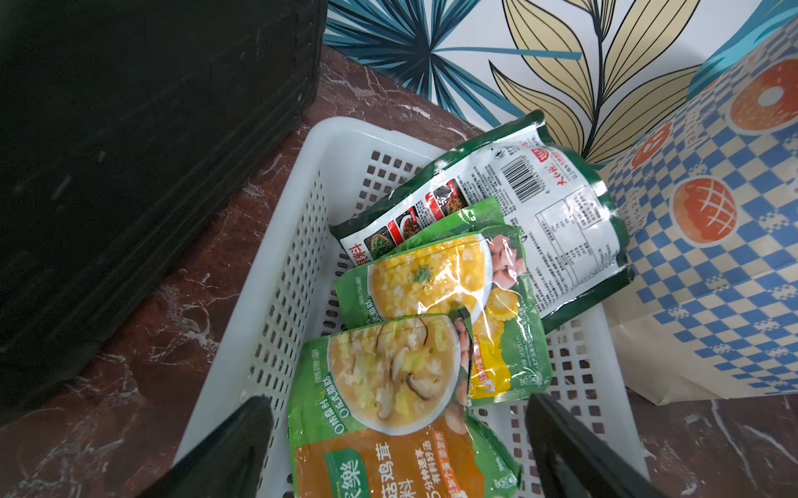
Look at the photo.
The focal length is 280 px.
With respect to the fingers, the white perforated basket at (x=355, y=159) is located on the left.
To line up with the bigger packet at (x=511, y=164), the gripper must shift right.
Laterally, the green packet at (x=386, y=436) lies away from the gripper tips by eight millimetres to the left.
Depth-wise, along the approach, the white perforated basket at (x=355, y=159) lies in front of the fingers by one hundred ninety-one millimetres.
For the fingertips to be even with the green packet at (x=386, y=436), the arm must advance fifty-three millimetres.
